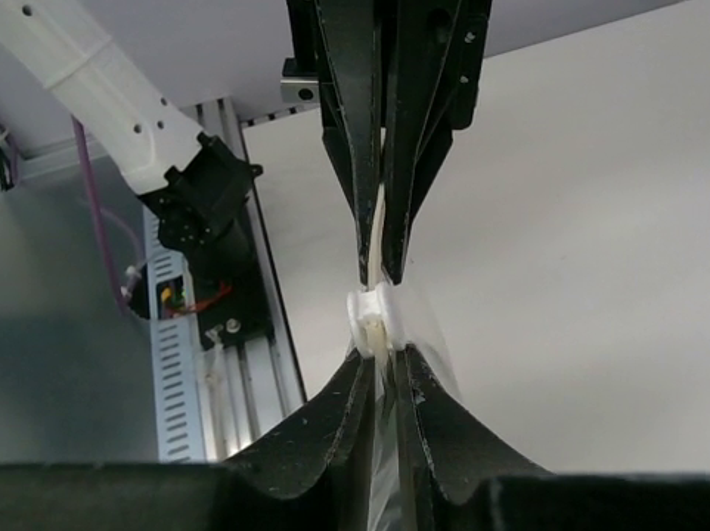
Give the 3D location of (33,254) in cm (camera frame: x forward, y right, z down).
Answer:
(68.7, -36.7, -1.2)

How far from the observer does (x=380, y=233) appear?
0.181 meters

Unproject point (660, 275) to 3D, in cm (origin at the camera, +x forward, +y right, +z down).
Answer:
(52.2, 28.7, 0.9)

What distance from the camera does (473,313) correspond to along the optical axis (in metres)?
0.534

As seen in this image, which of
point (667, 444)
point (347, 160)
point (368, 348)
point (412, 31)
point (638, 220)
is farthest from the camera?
point (638, 220)

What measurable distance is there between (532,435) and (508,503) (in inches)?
17.95

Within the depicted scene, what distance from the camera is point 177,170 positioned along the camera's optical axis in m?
0.486

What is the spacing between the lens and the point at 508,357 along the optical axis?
49.8cm

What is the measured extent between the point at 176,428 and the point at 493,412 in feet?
0.899

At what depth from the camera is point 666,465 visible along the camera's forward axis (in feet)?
1.369

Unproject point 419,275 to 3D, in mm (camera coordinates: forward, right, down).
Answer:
(572, 65, 10)

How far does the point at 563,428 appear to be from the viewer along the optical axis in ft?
1.477

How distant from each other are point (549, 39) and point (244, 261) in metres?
0.601

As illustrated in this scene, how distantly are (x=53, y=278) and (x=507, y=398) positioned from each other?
50.2cm

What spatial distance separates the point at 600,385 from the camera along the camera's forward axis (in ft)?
1.530

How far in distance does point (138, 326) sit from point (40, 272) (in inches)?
6.35

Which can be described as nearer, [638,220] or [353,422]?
[353,422]

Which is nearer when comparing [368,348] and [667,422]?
[368,348]

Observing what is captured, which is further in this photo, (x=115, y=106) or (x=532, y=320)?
(x=532, y=320)

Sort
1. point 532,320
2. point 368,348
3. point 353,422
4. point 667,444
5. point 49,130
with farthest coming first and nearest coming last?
point 49,130 → point 532,320 → point 667,444 → point 368,348 → point 353,422

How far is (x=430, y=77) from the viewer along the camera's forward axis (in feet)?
0.574

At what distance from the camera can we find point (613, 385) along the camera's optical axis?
1.523 feet

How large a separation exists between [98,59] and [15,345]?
325 mm
